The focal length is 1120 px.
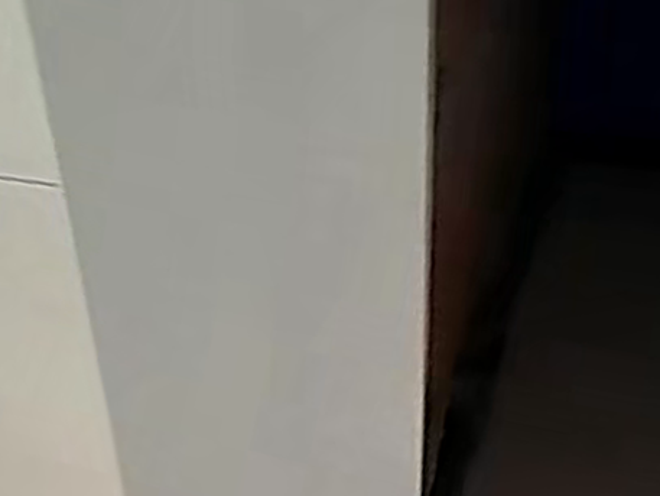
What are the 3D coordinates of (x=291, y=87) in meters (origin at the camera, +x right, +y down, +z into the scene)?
(-0.008, -0.031, 0.218)

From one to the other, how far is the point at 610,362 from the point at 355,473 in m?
0.184

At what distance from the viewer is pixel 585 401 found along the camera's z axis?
1.338 feet

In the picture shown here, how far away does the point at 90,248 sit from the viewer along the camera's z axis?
24.7 centimetres

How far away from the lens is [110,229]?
24.4 centimetres

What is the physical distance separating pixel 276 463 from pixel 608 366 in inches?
7.42

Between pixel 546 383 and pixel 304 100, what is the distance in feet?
0.716

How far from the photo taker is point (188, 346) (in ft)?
0.844

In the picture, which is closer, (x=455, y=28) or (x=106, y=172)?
(x=106, y=172)

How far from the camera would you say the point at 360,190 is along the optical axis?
8.70 inches

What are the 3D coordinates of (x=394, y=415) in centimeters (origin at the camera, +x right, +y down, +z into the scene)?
(1.4, 3.6, 24.5)

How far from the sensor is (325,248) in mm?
236

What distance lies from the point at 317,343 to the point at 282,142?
4.9 cm

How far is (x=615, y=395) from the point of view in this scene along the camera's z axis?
0.412 metres

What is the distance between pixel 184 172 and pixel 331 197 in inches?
1.30

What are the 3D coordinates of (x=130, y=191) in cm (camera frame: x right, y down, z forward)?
(-4.3, -1.2, 23.9)

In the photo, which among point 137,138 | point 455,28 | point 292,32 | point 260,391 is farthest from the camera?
point 455,28

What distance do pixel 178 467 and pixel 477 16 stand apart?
141mm

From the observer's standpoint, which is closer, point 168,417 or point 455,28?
point 168,417

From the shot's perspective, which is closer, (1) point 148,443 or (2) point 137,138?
(2) point 137,138

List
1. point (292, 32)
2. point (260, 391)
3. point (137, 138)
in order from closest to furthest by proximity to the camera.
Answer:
point (292, 32), point (137, 138), point (260, 391)

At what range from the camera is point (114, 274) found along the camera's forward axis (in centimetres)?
25.0

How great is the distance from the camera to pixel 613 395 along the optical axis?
412 mm
